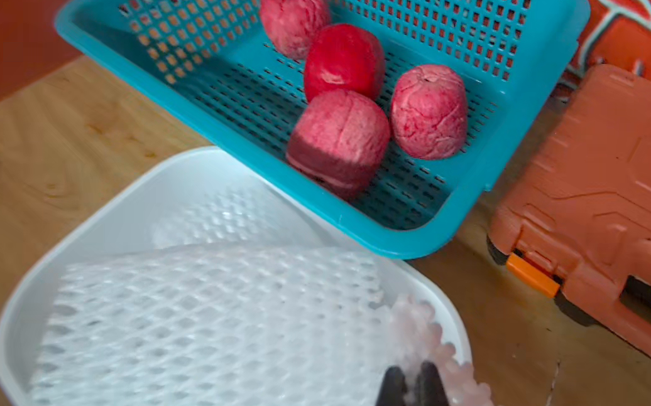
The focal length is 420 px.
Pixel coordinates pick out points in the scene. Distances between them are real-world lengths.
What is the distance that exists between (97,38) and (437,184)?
0.965 feet

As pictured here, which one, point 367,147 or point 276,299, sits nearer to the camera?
point 276,299

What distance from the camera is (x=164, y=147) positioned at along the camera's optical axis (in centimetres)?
42.3

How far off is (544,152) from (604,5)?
145mm

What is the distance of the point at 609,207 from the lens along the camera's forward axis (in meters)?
0.25

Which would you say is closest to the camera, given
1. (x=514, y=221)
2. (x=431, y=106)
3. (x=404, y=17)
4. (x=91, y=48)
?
(x=514, y=221)

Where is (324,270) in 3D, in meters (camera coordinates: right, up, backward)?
(0.002, -0.029, -0.215)

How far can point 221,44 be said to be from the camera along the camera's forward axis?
45.9cm

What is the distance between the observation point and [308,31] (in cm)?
40.6

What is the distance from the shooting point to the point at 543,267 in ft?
0.86

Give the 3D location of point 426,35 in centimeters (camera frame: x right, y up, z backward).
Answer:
(10.4, 16.1, -40.8)

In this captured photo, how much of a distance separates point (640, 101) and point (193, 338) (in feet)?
1.10

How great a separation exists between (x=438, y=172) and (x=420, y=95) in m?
0.07

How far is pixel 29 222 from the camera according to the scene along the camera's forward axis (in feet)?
1.32

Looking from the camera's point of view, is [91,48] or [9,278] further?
[9,278]

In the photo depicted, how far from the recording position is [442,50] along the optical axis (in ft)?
1.33

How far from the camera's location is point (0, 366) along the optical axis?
26.7cm

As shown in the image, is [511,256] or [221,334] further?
[511,256]

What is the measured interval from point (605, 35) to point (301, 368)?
1.124 ft

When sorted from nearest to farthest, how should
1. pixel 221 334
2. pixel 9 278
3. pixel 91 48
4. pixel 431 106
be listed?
pixel 221 334
pixel 431 106
pixel 91 48
pixel 9 278

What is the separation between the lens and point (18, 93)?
49.3 cm

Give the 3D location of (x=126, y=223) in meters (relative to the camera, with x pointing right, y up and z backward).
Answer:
(-0.127, -0.010, -0.317)

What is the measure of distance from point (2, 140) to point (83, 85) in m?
0.08
